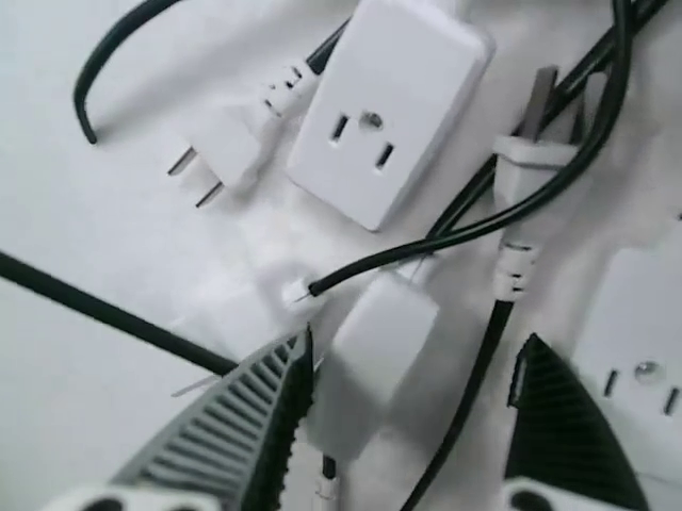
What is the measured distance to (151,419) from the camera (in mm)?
177

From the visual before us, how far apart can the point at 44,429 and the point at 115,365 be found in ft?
0.19

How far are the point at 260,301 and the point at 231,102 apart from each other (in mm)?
58

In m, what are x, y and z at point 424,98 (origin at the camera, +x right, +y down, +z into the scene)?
(0.018, -0.029, 0.093)

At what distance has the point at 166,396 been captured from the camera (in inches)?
6.74

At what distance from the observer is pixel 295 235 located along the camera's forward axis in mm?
136

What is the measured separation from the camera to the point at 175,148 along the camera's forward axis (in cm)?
14.0

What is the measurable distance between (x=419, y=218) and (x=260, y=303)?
0.181 ft

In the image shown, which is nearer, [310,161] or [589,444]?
[589,444]

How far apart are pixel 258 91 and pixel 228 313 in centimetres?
6.8

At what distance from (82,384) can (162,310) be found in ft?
0.18

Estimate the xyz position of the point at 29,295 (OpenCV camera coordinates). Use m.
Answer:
(-0.109, 0.017, 0.177)

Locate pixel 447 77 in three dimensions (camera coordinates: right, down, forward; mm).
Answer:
(22, -32, 90)

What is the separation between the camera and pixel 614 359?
0.335 ft

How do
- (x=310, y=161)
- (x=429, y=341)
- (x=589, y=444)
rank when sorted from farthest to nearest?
1. (x=429, y=341)
2. (x=310, y=161)
3. (x=589, y=444)

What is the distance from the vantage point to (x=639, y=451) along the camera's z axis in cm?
10.5

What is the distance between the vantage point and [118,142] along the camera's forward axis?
0.14 m

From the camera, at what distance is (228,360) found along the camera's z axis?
15.6 centimetres

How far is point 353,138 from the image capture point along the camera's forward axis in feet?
0.33

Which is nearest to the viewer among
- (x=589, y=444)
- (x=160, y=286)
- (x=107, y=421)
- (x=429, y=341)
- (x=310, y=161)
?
(x=589, y=444)

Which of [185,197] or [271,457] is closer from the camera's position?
[271,457]

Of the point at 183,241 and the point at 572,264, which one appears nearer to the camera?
the point at 572,264

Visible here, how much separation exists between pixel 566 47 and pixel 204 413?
0.11m
